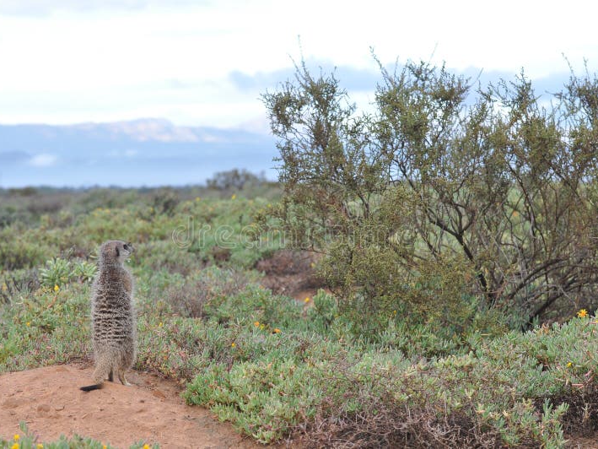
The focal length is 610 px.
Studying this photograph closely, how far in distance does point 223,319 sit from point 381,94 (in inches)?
128

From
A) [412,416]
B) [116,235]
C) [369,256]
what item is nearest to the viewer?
[412,416]

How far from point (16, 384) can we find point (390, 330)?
3502 mm

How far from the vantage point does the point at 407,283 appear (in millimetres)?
6679

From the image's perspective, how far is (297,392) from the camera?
4805mm

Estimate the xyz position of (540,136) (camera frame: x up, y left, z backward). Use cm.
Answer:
(93, -255, -648)

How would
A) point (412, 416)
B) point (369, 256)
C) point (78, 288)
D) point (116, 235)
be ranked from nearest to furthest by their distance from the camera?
1. point (412, 416)
2. point (369, 256)
3. point (78, 288)
4. point (116, 235)

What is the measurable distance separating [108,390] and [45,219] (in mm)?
12539

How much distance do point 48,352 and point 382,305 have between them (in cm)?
336

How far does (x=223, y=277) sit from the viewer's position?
8.99m

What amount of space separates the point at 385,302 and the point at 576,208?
2.40 meters

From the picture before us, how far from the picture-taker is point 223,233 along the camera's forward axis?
1304 centimetres

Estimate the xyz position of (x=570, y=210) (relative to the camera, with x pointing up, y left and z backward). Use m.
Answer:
(0.16, -3.03, -6.85)

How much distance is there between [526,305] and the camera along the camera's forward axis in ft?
23.9

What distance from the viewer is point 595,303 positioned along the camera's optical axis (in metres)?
7.18

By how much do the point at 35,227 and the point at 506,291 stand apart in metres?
13.2

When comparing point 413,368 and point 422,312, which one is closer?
point 413,368

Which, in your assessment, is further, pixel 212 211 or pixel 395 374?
pixel 212 211

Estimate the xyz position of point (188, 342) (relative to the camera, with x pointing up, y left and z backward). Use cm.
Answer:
(-118, 110, -613)

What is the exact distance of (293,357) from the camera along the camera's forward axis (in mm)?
5535

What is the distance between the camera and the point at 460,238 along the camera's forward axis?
7057mm

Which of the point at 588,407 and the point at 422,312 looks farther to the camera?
the point at 422,312

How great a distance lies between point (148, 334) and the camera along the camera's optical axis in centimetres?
626
